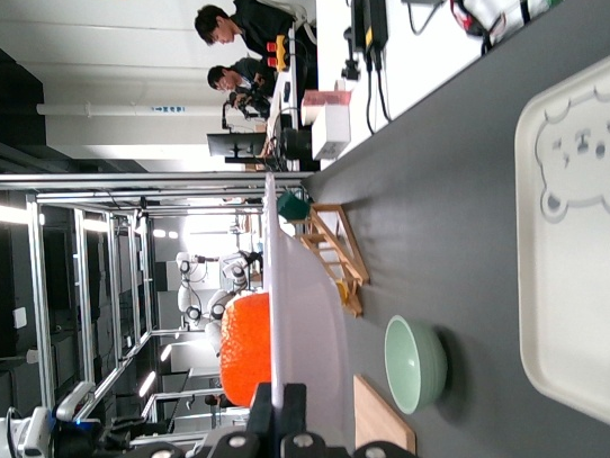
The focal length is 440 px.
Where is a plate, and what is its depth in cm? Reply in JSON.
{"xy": [586, 146], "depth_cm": 34.8}
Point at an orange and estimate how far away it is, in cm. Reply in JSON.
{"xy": [247, 321], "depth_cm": 21.4}
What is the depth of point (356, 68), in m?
0.979
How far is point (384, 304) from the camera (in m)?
0.854
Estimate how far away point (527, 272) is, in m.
0.423
